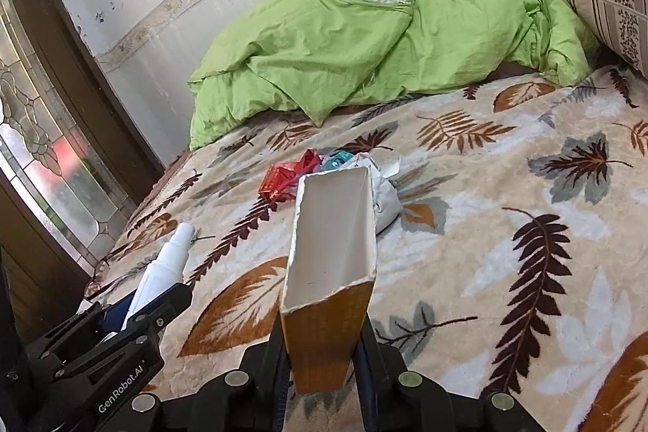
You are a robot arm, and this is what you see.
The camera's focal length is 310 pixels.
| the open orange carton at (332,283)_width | 0.023 m |
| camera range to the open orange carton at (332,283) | 0.079 m |
